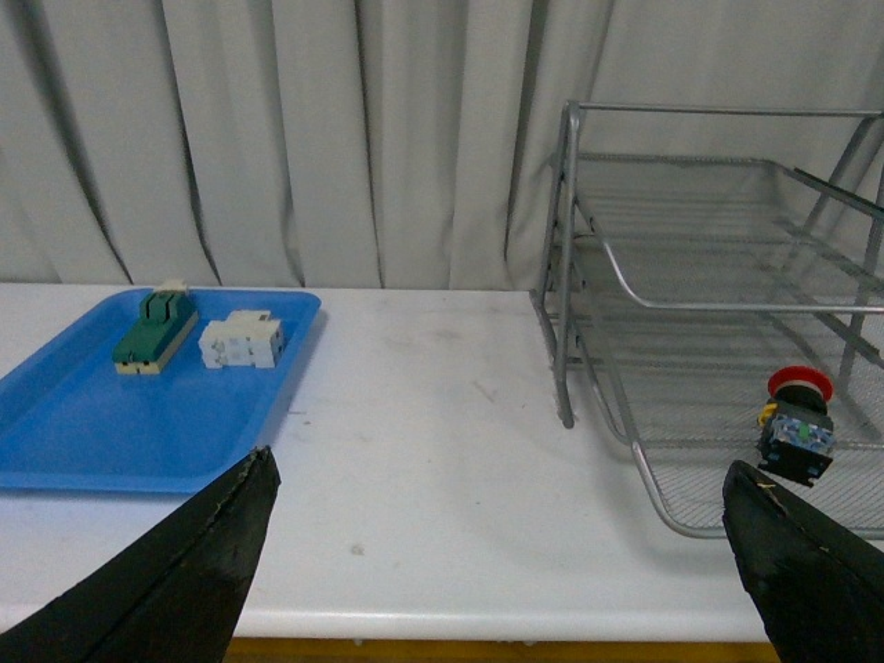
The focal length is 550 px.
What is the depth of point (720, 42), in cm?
56.6
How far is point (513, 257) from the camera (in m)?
0.70
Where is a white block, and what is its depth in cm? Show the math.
Position in the image: (243, 343)
Edges: (200, 339), (283, 339)
Size in the image = 283 - 200 = 83 px
Actual size ≈ 8.1 cm
Distance = focal length × actual size / size in the image = 550 × 8.1 / 83 = 53.7 cm
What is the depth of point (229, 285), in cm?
73.3
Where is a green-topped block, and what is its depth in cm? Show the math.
Position in the image: (152, 328)
Edges: (128, 373), (184, 290)
Size in the image = √((184 - 128)² + (373 - 290)²) = 100 px
Actual size ≈ 11.1 cm
Distance = focal length × actual size / size in the image = 550 × 11.1 / 100 = 61.0 cm
